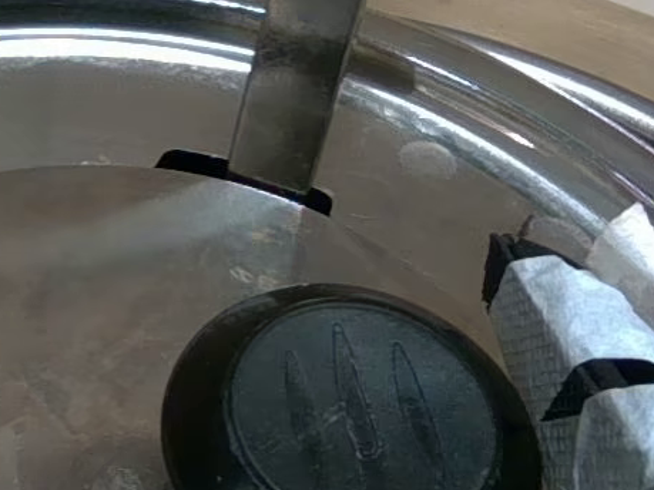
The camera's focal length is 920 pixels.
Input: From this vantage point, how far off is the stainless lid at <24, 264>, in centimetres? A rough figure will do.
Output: The stainless lid at <24, 264> sits about 12cm away.
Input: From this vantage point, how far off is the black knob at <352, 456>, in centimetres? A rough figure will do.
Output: The black knob at <352, 456> sits about 10cm away.
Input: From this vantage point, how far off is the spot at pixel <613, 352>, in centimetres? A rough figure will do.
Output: The spot at pixel <613, 352> sits about 10cm away.
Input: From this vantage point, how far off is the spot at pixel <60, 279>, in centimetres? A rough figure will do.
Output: The spot at pixel <60, 279> sits about 12cm away.
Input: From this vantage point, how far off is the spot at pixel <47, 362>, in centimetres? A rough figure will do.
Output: The spot at pixel <47, 362> sits about 11cm away.
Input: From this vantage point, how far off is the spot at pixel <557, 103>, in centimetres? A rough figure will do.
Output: The spot at pixel <557, 103> sits about 15cm away.
